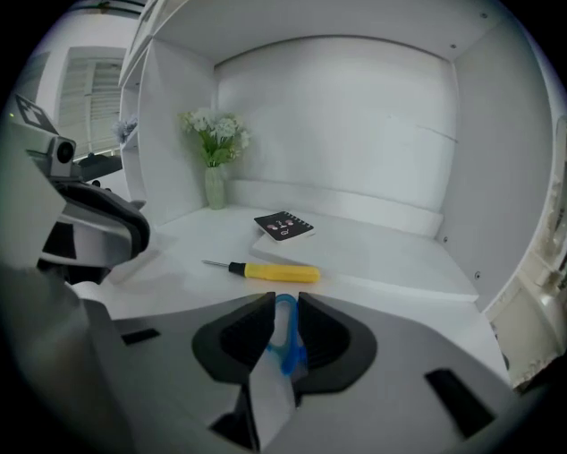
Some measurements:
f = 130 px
<question>For my depth test, please say which of the yellow-handled screwdriver at pixel (269,272) and the spot at pixel (227,116) is the farther object.</question>
<answer>The spot at pixel (227,116)</answer>
<question>If I'm looking through this camera, how far away is the spot at pixel (369,271) (m)? No need to be exact.</question>
<answer>0.16 metres</answer>
<question>Tell me if the spot at pixel (345,205) is farther away than the small black notebook at pixel (283,226).</question>
<answer>Yep</answer>
